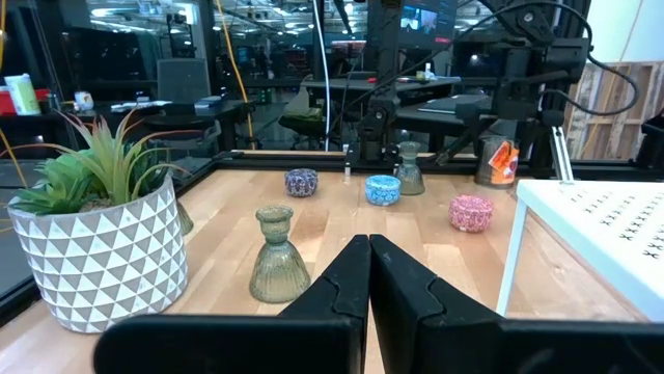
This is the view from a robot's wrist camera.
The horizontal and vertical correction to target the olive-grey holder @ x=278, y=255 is three inches left and five inches down.
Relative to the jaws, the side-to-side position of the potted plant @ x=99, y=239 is eight inches left.
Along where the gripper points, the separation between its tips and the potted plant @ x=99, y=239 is six inches.
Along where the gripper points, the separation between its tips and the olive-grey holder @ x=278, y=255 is eight inches.
